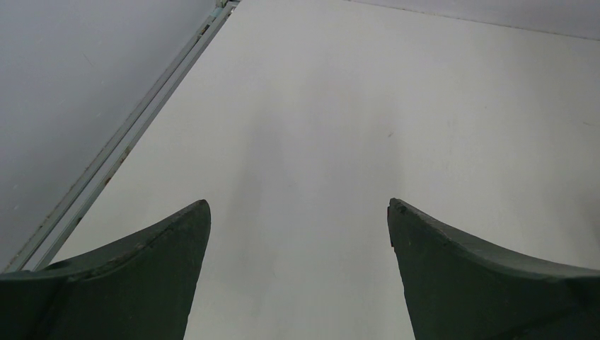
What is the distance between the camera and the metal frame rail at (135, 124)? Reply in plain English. I'd say 34.3 centimeters.
